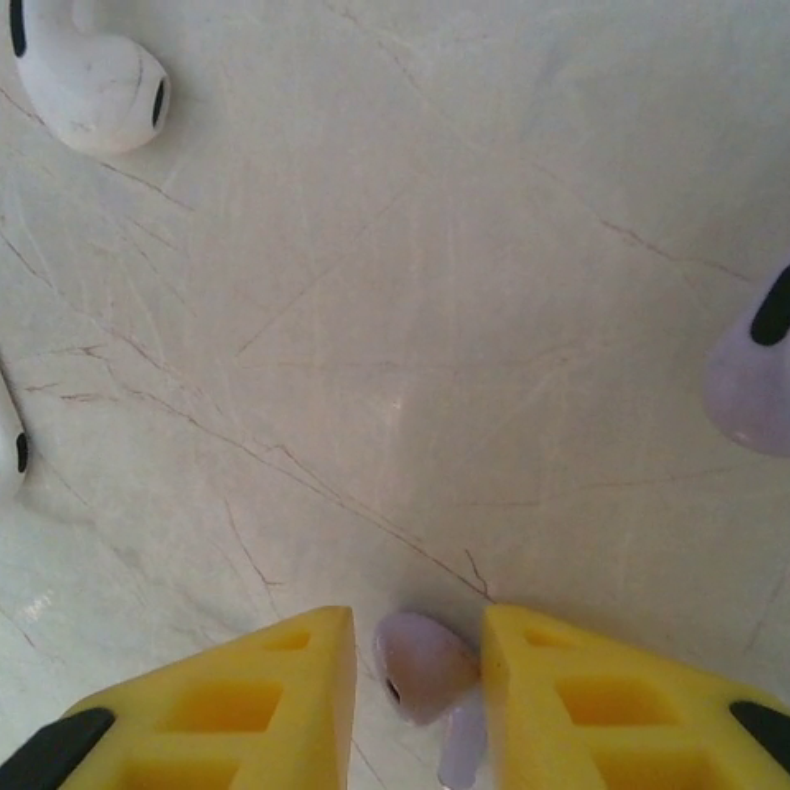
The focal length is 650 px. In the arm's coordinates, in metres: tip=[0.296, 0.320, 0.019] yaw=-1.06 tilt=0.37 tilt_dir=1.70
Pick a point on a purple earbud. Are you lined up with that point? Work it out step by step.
Purple earbud: pixel (422, 659)
Where the gripper would land: (419, 634)
Error right in the picture ≈ 0.000 m
Error up in the picture ≈ -0.004 m
Picture right, in the arm's axes = (cos(yaw), sin(yaw)) = (cos(-1.06), sin(-1.06)) = (0.489, -0.872)
Picture up, in the arm's axes = (-sin(yaw), cos(yaw)) = (0.872, 0.489)
Move = error right * picture right + error up * picture up = 0.000 * (0.489, -0.872) + (-0.004) * (0.872, 0.489) = (-0.003, -0.002) m
Target = tip + move = (0.296, 0.320) + (-0.003, -0.002) = (0.293, 0.318) m
Distance to move = sqrt((-0.003)^2 + (-0.002)^2) = 0.004 m
Lined up (within 0.02 m)? 0.004 < 0.02, so yes
